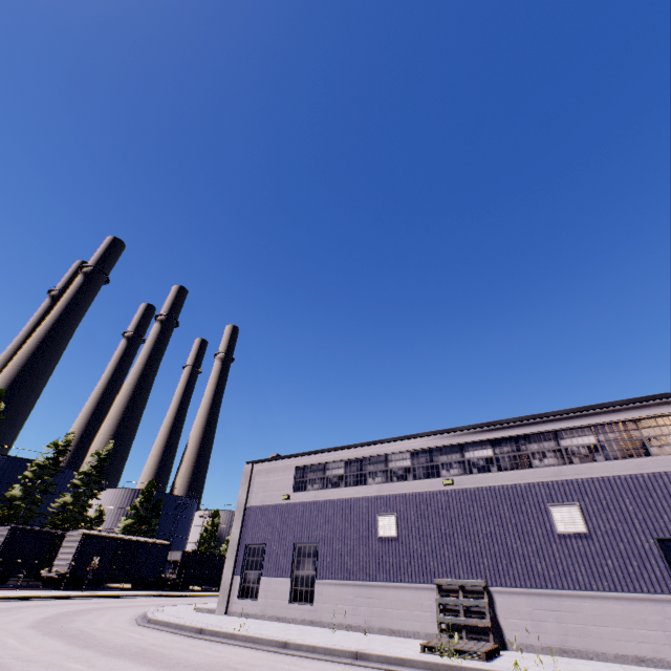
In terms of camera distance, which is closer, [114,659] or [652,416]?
[114,659]

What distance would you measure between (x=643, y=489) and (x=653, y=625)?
3943 millimetres

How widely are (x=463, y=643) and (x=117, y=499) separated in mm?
64643

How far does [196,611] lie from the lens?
18.7 meters

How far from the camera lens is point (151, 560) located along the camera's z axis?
3997 cm

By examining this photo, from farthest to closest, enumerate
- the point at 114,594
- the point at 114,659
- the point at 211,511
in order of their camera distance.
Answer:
the point at 211,511, the point at 114,594, the point at 114,659

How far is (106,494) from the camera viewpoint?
58062mm

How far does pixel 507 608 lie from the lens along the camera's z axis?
12055 mm

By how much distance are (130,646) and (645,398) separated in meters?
20.0

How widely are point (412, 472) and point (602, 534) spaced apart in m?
7.34

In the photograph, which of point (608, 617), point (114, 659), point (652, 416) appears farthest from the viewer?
point (652, 416)

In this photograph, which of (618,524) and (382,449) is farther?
(382,449)

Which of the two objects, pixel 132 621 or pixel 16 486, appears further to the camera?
pixel 16 486

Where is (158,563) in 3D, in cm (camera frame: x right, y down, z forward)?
(-2138, 2759, 4059)

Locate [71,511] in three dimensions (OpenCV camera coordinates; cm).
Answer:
(-3392, 2259, 4316)

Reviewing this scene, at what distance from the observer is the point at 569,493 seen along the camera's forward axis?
42.1 feet

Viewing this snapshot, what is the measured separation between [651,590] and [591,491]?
2989 mm

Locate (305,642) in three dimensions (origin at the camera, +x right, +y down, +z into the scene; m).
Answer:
(-0.97, 10.00, 10.94)

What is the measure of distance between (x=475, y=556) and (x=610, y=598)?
164 inches

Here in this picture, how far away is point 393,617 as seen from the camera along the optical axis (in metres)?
13.7

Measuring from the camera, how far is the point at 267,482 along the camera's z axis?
20.8 metres

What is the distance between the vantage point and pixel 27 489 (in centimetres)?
3869

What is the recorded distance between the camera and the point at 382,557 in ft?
49.7
